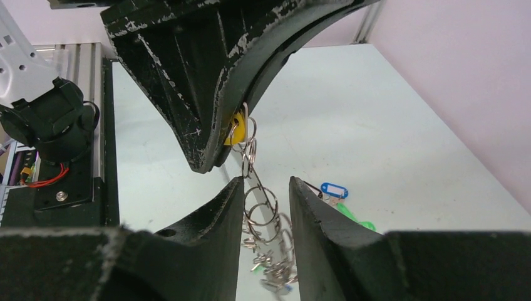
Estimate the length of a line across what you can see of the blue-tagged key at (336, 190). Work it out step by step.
Actual size ≈ 4.7 cm
Opposite edges: (321, 186), (347, 194)
Apparent size = √((347 − 321)² + (194 − 186)²) = 27 px
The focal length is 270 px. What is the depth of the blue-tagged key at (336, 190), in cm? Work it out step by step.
Distance = focal length × actual size / apparent size = 270 × 4.7 / 27 = 47.0 cm
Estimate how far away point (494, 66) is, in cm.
53.2
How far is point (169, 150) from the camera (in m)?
0.475
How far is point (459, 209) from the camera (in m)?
0.495
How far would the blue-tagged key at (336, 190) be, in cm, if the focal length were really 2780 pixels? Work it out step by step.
Distance = focal length × actual size / apparent size = 2780 × 4.7 / 27 = 483.9 cm
